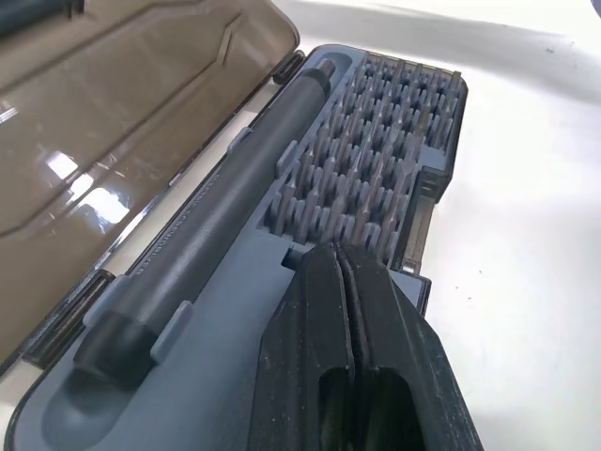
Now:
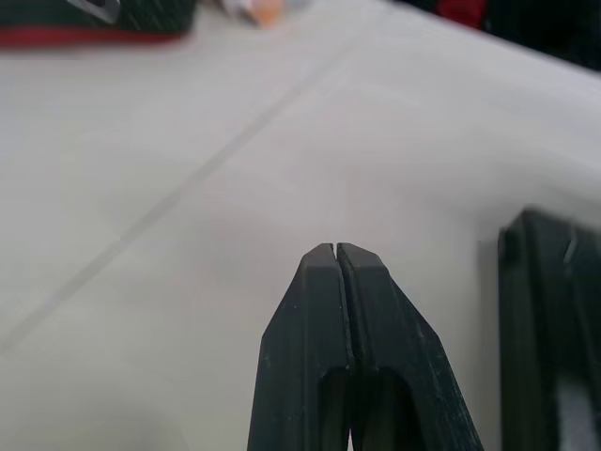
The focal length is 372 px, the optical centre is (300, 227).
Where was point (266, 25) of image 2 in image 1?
out of view
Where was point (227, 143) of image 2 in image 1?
out of view
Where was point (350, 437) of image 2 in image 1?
on the gripper
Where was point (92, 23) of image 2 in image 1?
out of view
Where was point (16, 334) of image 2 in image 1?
out of view
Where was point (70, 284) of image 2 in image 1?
out of view
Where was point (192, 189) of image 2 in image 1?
out of view
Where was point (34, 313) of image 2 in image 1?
out of view
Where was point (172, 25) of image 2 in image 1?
out of view
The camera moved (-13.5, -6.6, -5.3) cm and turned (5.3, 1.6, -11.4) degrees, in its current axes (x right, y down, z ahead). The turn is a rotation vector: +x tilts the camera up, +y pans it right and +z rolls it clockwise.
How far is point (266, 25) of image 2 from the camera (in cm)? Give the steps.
In image 1: out of view, so can't triangulate
Estimated depth ≈ 44.0 cm
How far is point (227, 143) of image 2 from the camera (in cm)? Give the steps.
In image 1: out of view, so can't triangulate
Estimated depth ≈ 27.3 cm
